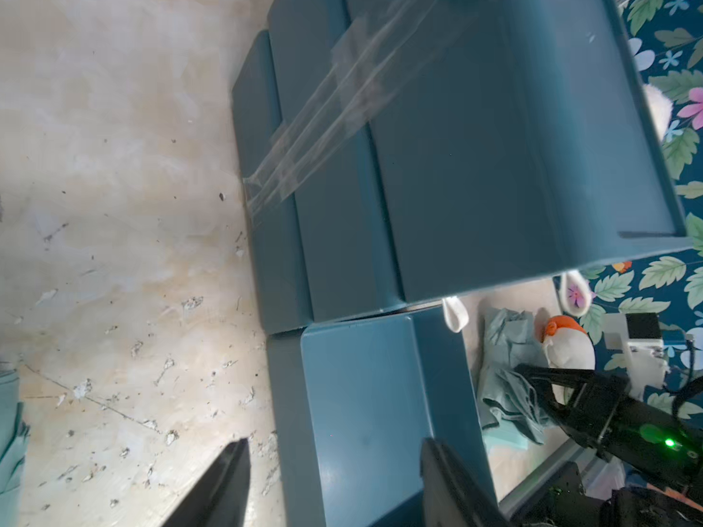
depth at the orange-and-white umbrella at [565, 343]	50.7 cm
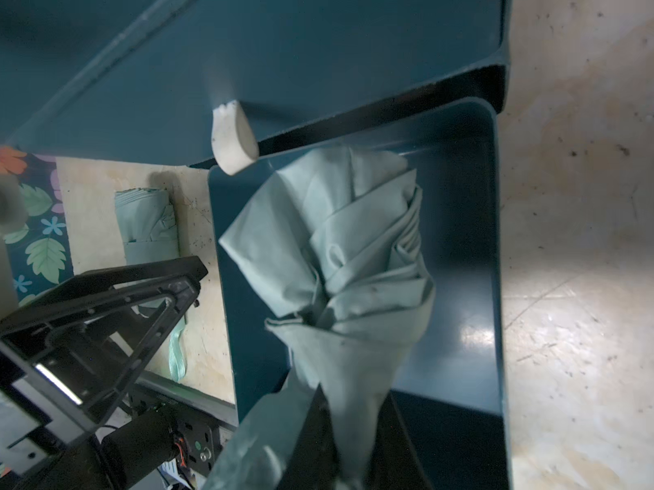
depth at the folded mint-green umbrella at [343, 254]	7.8 cm
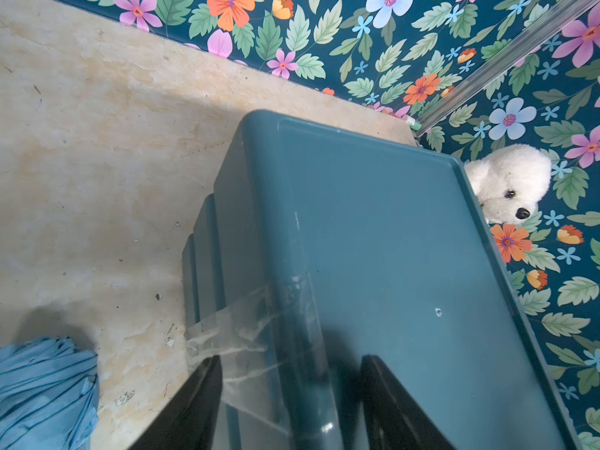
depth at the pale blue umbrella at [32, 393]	16.3 cm
